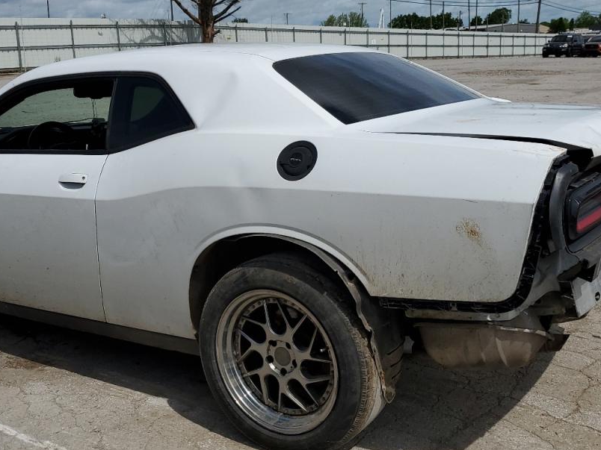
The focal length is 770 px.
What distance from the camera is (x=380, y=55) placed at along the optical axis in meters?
4.25

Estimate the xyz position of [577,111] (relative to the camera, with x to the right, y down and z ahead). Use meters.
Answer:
(1.18, -0.49, 3.39)

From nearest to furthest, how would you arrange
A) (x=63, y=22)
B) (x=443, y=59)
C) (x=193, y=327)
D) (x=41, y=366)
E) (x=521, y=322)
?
(x=521, y=322), (x=193, y=327), (x=41, y=366), (x=63, y=22), (x=443, y=59)

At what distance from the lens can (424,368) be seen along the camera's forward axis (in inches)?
154

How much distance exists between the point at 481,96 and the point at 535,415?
175 centimetres

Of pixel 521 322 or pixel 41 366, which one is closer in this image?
pixel 521 322

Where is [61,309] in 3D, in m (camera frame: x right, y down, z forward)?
(-1.19, 0.42, 3.74)

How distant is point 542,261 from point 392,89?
1.33 m

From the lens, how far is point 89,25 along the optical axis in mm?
38034

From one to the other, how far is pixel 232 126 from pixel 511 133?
3.60 feet

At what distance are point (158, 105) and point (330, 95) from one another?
2.57 ft

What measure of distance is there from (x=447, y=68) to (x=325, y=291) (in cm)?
3726

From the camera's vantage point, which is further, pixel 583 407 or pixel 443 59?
pixel 443 59

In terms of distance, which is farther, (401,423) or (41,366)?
(41,366)

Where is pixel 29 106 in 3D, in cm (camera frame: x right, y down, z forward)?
(-151, -66, 418)

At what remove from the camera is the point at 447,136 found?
283 centimetres

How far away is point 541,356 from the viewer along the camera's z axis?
13.1ft

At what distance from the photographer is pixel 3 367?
3.99 metres

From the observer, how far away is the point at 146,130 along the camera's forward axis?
3415 millimetres

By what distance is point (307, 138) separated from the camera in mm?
2969

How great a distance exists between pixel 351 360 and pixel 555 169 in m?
0.97

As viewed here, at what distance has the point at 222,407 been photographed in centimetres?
323

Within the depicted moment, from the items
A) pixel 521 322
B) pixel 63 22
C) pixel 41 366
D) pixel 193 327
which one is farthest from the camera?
pixel 63 22
